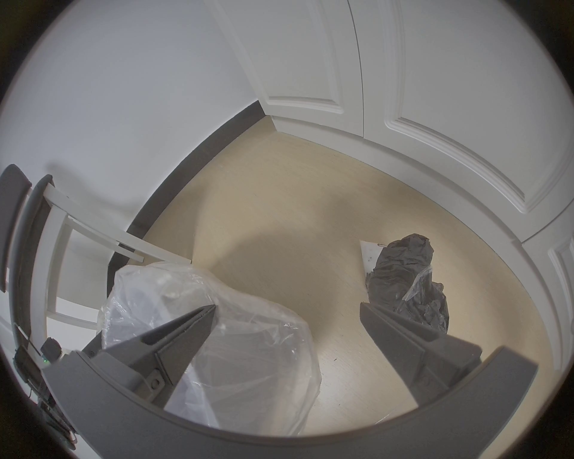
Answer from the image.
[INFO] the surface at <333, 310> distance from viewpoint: 25.8 cm
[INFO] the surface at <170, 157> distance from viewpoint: 52.1 cm
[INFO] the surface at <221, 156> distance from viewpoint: 63.3 cm
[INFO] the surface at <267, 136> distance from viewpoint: 57.3 cm
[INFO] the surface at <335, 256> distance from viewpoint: 29.8 cm
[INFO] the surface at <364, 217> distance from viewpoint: 31.0 cm
